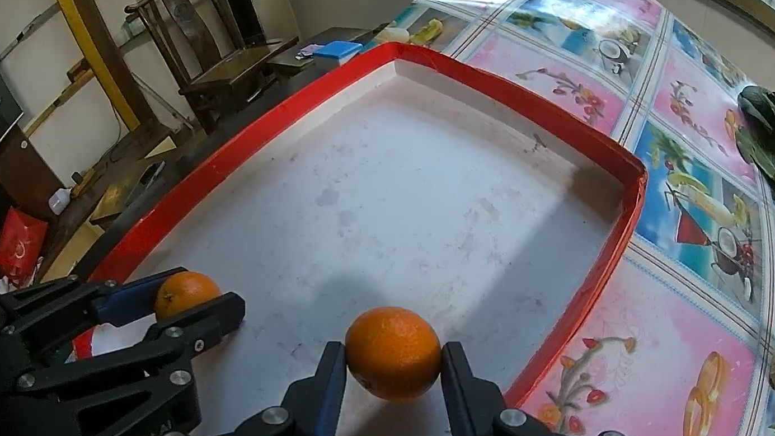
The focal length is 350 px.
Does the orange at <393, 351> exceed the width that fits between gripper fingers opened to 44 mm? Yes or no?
no
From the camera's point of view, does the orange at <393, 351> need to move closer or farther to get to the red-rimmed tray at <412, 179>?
farther
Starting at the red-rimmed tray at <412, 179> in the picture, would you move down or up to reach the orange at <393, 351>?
down
